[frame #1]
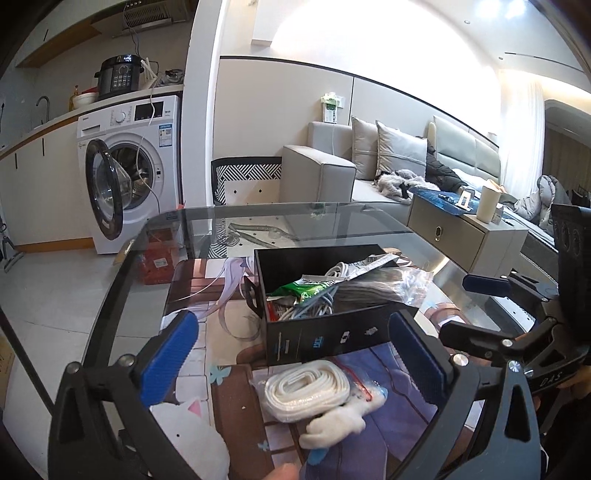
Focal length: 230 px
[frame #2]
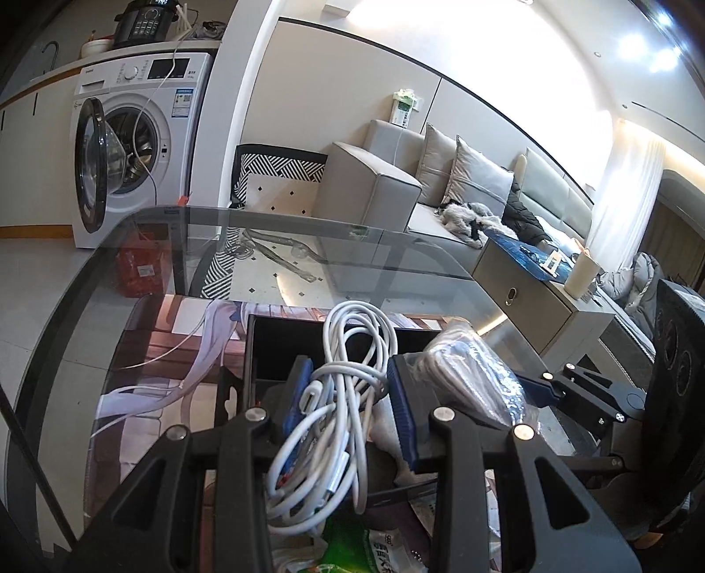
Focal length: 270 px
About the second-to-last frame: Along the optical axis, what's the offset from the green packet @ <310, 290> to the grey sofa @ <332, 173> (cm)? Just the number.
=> 75.1
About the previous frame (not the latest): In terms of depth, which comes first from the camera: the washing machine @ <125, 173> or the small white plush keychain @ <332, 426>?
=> small white plush keychain
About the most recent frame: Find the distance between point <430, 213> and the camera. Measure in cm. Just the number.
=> 130.1
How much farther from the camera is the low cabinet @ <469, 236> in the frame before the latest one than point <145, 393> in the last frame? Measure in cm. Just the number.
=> 49.5
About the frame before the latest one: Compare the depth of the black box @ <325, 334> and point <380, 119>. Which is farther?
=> point <380, 119>
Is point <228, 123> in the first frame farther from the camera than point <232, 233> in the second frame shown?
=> yes
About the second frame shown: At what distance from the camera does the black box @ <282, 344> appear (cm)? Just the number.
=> 18.6
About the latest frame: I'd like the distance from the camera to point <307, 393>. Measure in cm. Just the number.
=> 10.4
